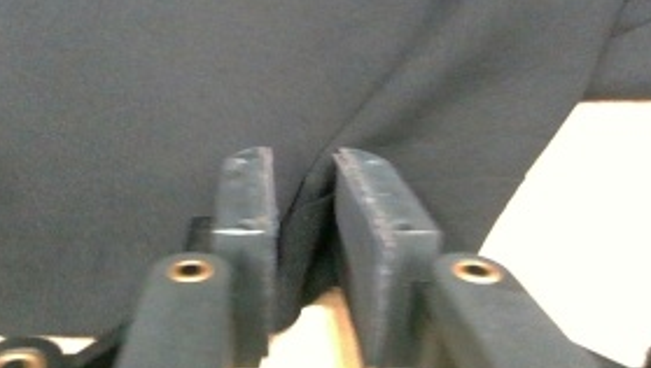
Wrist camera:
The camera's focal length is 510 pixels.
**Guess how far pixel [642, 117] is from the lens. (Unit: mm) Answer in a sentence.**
In this image, the depth of pixel [642, 117] is roughly 127 millimeters.

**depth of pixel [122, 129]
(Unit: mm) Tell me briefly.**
From the lens, pixel [122, 129] is about 114 millimeters away.

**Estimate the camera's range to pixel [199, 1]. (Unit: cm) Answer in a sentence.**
The estimated depth of pixel [199, 1] from the camera is 13.9 centimeters.

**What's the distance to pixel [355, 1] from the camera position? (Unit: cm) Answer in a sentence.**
The estimated depth of pixel [355, 1] from the camera is 14.2 centimeters.

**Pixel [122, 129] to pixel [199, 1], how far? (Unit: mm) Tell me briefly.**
As the crow flies, pixel [122, 129] to pixel [199, 1] is 49 millimeters.

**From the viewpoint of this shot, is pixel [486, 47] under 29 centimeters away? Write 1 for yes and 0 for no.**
1

